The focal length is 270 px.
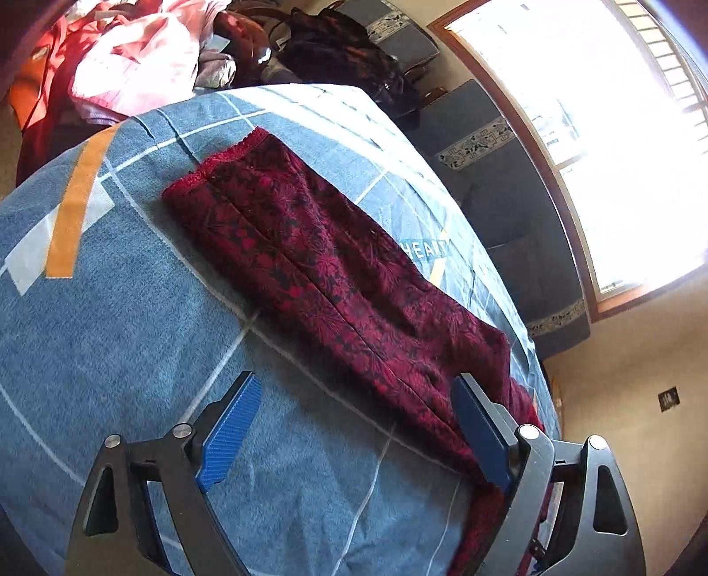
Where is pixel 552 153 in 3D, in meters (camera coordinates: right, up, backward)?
(1.095, 0.819, -1.056)

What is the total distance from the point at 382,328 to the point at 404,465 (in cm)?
10.4

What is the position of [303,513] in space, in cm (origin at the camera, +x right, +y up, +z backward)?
(-2.8, -11.4, -11.2)

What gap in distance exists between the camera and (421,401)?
176 millimetres

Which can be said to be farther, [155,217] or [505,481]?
[155,217]

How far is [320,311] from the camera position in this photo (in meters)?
0.15

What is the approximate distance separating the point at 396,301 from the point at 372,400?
0.235 feet

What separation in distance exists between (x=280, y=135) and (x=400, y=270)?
0.15 m

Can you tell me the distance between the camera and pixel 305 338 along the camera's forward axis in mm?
151

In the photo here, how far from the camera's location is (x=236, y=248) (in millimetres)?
128

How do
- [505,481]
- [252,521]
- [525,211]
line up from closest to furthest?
[505,481] < [252,521] < [525,211]

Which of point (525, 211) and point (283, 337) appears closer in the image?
point (283, 337)

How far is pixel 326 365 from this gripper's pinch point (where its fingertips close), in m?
0.03

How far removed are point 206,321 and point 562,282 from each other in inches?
61.74

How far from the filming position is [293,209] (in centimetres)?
15.0

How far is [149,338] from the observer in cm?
9.2

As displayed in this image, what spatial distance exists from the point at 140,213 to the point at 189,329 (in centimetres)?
6.7

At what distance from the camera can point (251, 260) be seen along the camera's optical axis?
0.13 m

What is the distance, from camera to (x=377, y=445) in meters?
0.16

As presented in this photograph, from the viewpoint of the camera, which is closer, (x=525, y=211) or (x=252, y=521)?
(x=252, y=521)

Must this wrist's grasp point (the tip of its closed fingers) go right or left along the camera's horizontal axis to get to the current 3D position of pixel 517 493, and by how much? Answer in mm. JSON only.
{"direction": "right", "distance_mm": 39}

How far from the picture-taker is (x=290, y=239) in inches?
5.66

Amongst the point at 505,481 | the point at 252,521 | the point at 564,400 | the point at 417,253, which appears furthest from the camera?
the point at 564,400

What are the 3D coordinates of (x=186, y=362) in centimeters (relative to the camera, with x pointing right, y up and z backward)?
(-7.5, -2.7, -10.2)

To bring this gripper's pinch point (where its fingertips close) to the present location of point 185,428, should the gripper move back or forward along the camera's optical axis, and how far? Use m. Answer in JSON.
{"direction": "back", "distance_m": 0.065}

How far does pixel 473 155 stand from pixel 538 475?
4.257 feet

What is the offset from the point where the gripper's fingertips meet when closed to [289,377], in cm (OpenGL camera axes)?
(-3.5, -0.6, -0.6)
